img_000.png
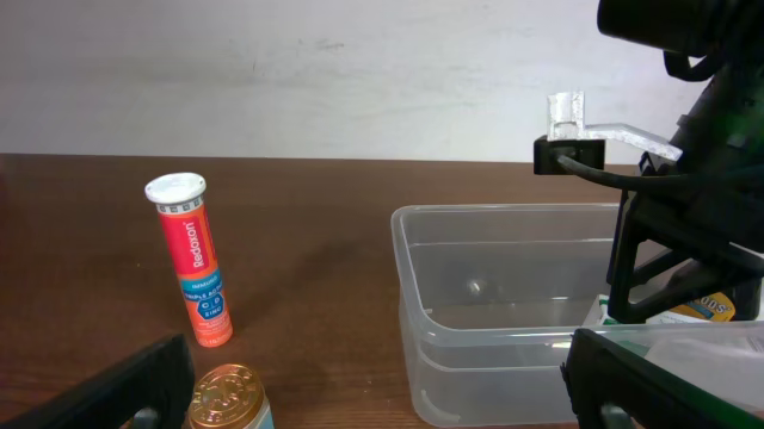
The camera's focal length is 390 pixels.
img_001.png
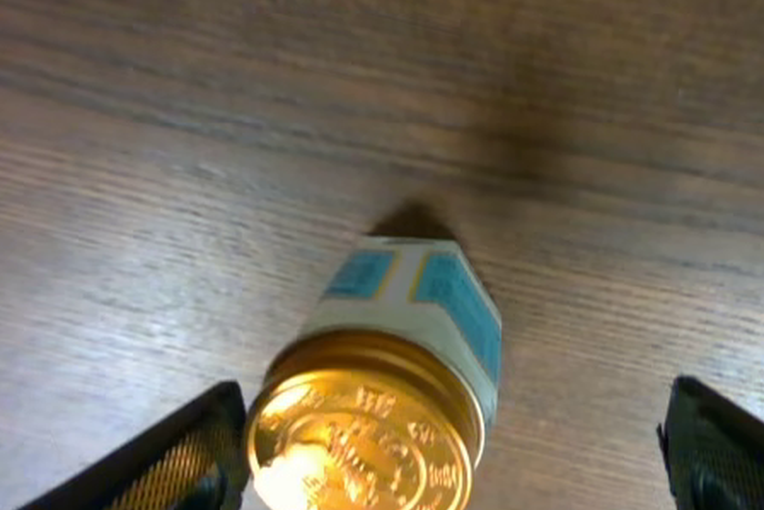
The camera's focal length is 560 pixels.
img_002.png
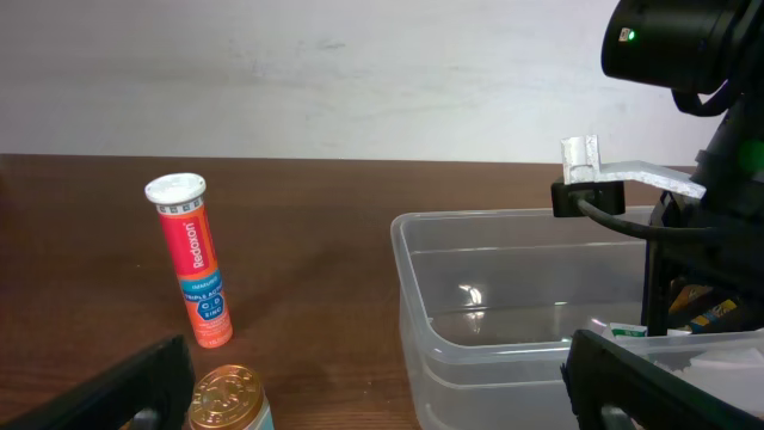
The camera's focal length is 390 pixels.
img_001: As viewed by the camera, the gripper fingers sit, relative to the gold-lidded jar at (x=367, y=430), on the right.
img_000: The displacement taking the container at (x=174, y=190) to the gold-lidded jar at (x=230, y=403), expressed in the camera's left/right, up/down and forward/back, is 46 millimeters right, 117 millimeters down and 30 millimeters back.
